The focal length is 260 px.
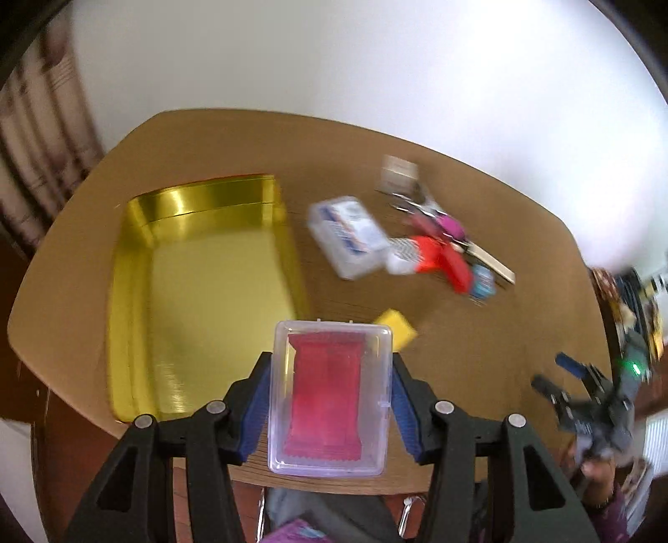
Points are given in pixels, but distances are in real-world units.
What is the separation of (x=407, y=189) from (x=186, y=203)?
294 mm

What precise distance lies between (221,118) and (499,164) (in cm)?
60.7

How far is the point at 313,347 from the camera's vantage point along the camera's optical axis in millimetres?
106

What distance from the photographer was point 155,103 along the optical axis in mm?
412

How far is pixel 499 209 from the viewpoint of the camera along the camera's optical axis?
40.7 cm

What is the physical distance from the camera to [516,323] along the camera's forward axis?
11.51 inches

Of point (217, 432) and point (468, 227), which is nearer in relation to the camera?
point (217, 432)

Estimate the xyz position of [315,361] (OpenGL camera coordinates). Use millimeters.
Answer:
(-6, -32, -104)

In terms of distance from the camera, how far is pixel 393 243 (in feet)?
0.887

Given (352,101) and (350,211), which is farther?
(352,101)

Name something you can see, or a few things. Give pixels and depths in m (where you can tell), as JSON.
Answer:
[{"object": "gold tin", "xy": [201, 267], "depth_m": 0.252}, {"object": "clear case", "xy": [331, 399]}]

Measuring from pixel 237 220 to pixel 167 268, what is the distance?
0.100m

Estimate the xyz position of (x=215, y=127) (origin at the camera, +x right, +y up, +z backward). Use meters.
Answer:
(-0.214, 0.298, -0.386)

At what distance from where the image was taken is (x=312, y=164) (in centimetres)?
36.1

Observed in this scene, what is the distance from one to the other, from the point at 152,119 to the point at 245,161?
338 mm

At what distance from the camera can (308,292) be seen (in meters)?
0.262

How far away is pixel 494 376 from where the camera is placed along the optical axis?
25.1cm

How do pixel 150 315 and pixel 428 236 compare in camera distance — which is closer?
pixel 150 315
